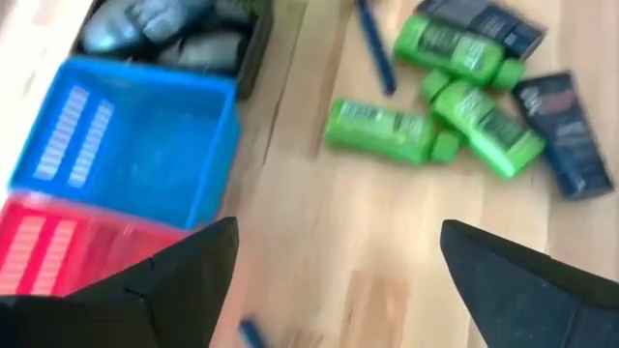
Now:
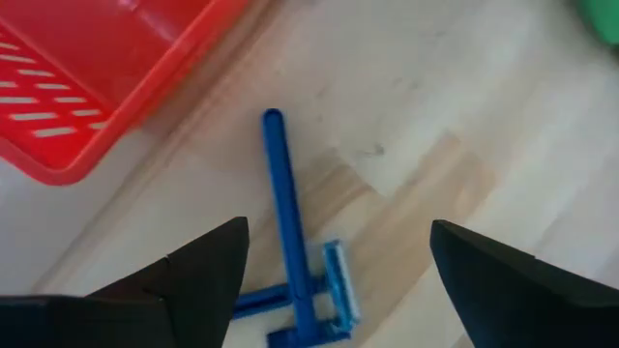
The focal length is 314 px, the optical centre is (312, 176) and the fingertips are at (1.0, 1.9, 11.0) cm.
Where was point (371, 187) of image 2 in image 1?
[324, 335]
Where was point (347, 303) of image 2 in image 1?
out of view
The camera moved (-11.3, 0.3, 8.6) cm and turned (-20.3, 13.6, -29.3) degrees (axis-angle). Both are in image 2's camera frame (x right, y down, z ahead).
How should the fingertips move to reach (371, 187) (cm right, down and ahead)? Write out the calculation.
Match in image 1: (324, 335)
Lens distortion: small
Corrected for the turn = (324, 335) rotated by (20.3, -13.6, 29.3) degrees = (205, 188)
Parallax in x = 205 - 371 = -166 px
Pixels from centre = 205 - 312 = -107 px
Depth = (focal length · move right - pixels from centre · move ahead) / parallax = (314 · (-11.3) - (-107) · 8.6) / (-166) = (-3548.2 - (-920.2)) / (-166) = -2628 / (-166) = 15.8 cm
Right of the camera = (x - centre x) · depth / focal length = (371 - 312) · 15.8 / 314 = 3.0 cm
Down from the camera = (y - centre y) · depth / focal length = (187 - 176) · 15.8 / 314 = 0.6 cm
From the fingertips = (right, down, depth) - fingertips = (3.0, 0.6, 15.8) - (1.0, 1.9, 11.0) = (2.0, -1.3, 4.8) cm
If I closed now, would that point be between the fingertips? no
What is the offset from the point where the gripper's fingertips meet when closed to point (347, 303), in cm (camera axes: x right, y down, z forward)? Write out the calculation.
Match in image 1: out of view, so can't triangulate
Depth ≈ 15.1 cm
Right of the camera = (x - centre x) · depth / focal length = (347 - 312) · 15.1 / 314 = 1.7 cm
Down from the camera = (y - centre y) · depth / focal length = (303 - 176) · 15.1 / 314 = 6.1 cm
From the fingertips = (right, down, depth) - fingertips = (1.7, 6.1, 15.1) - (1.0, 1.9, 11.0) = (0.7, 4.2, 4.1) cm
If I closed now, would that point be between the fingertips? no
